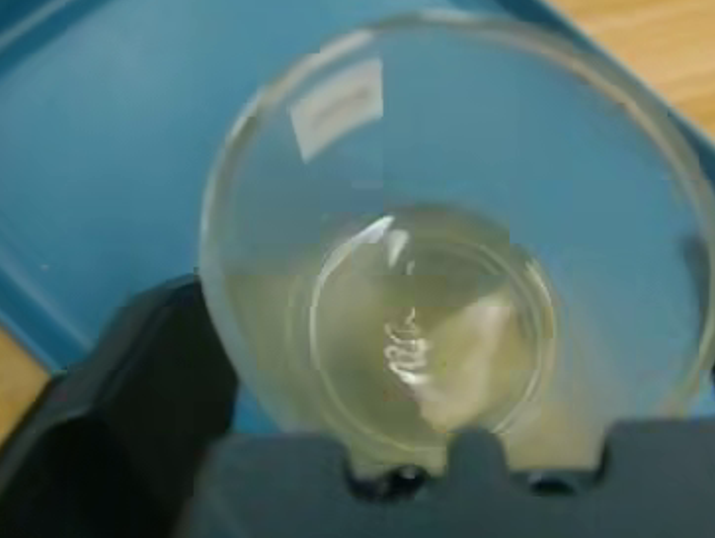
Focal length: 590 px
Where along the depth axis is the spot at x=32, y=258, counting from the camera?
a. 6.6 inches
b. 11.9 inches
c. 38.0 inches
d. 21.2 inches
a. 6.6 inches
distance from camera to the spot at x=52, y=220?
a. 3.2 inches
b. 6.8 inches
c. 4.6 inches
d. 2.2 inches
b. 6.8 inches
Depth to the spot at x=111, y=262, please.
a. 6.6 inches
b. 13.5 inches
a. 6.6 inches
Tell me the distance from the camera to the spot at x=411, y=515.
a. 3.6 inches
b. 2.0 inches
b. 2.0 inches
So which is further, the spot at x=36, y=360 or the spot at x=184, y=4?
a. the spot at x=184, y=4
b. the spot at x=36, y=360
a. the spot at x=184, y=4
